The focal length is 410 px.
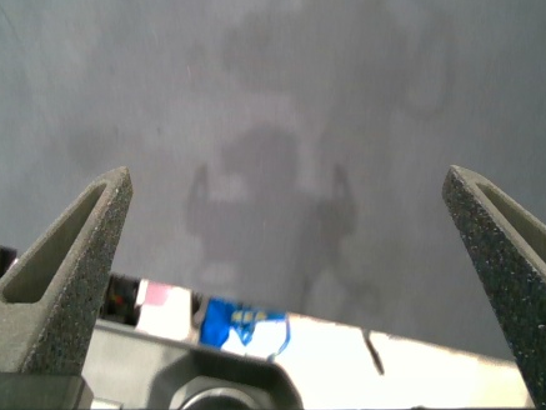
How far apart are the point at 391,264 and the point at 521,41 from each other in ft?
0.631

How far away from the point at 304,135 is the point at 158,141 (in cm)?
11.2

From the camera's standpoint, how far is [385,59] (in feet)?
0.997

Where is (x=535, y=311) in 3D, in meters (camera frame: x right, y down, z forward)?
(0.054, 0.022, 0.086)

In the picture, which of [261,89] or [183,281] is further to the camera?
[183,281]

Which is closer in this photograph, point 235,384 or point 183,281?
point 183,281

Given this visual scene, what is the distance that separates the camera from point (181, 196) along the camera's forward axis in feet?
1.039

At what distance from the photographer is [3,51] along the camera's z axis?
28.8 cm

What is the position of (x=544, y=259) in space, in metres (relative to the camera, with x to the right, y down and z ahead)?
(0.061, 0.012, 0.094)

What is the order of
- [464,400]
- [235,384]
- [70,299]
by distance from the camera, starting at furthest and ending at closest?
[464,400] > [235,384] > [70,299]

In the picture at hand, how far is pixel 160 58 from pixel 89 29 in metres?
0.056

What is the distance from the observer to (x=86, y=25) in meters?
0.288

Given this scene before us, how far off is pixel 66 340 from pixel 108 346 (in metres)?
0.338

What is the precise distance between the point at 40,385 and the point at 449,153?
0.319 m

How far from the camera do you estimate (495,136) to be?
319mm

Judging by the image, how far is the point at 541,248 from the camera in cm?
9.5

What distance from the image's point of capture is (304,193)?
12.63 inches

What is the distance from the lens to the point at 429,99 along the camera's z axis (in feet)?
1.021

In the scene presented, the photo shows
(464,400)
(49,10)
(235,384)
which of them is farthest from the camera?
(464,400)

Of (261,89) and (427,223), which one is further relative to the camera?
(427,223)

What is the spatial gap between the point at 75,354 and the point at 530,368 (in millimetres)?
96

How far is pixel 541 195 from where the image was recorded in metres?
0.330

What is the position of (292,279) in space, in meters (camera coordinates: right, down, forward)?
(0.016, 0.061, 0.334)
